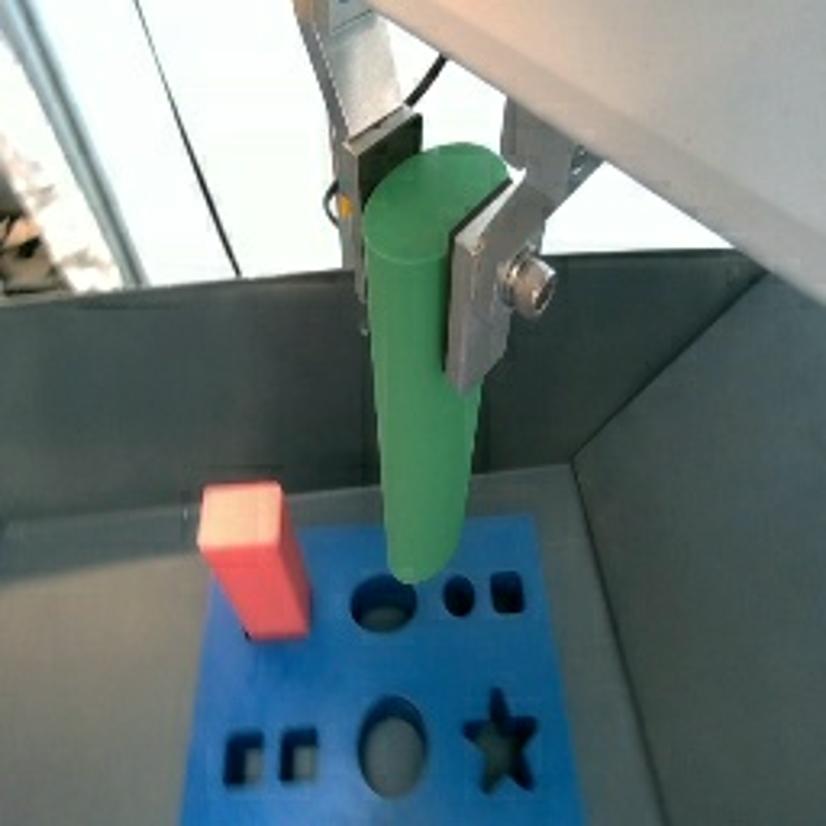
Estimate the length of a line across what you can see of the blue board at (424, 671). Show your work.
Real size ≈ 22.7 cm
Opposite edges: (201, 671), (556, 671)
Apparent size = 556 − 201 = 355 px
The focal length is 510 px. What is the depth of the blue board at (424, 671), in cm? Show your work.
Distance = focal length × real size ÷ apparent size = 510 × 22.7 ÷ 355 = 32.6 cm
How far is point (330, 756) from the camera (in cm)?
29.8
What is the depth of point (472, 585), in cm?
34.6
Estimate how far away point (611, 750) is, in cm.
34.5
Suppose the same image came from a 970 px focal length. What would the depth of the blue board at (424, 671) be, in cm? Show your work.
Distance = focal length × real size ÷ apparent size = 970 × 22.7 ÷ 355 = 62.0 cm
